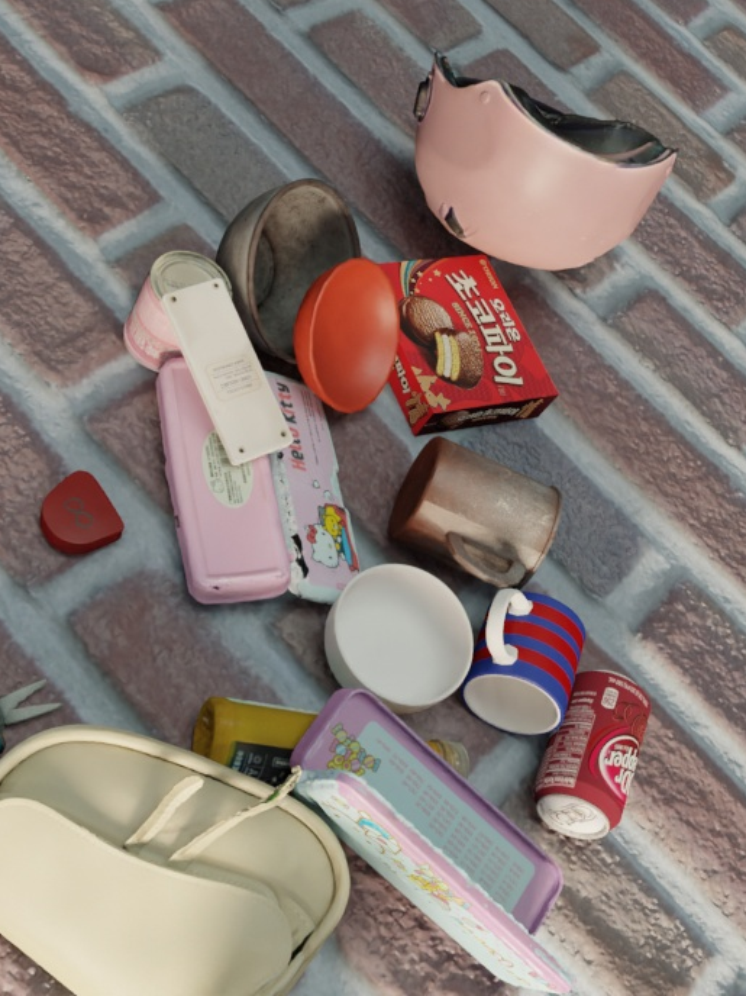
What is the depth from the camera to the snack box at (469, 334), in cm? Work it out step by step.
Edges: (469, 255), (469, 428)
Real size parallel to the image plane ≈ 14.9 cm
Apparent size = 428 - 255 = 173 px
Focal length ≈ 1330 px
Depth = focal length × real size / apparent size = 1330 × 14.9 / 173 = 114.5 cm
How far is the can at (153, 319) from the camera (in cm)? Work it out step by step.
Edges: (211, 259), (132, 357)
Real size parallel to the image plane ≈ 9.7 cm
Apparent size = √((211 - 132)² + (357 - 259)²) = 126 px
Depth = focal length × real size / apparent size = 1330 × 9.7 / 126 = 102.4 cm
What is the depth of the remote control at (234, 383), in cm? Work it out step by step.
Edges: (188, 286), (264, 456)
Real size parallel to the image plane ≈ 13.6 cm
Apparent size = √((264 - 188)² + (456 - 286)²) = 186 px
Depth = focal length × real size / apparent size = 1330 × 13.6 / 186 = 97.2 cm
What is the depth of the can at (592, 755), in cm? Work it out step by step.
Edges: (615, 672), (567, 837)
Real size parallel to the image plane ≈ 12.4 cm
Apparent size = √((615 - 567)² + (837 - 672)²) = 172 px
Depth = focal length × real size / apparent size = 1330 × 12.4 / 172 = 95.9 cm
